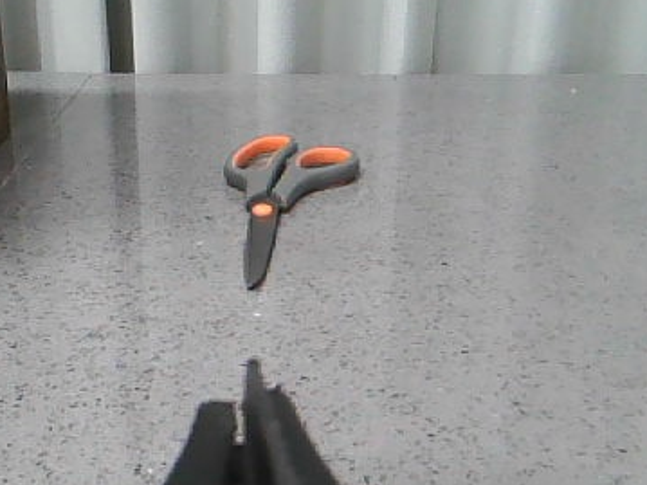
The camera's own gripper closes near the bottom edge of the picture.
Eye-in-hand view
Please estimate how far the scissors at (274, 190) lies ahead of the gripper tips along its pointing axis. Roughly is fine.
0.36 m
Sideways adjustment for the scissors at (274, 190)? Roughly is fine.
right 0.02 m
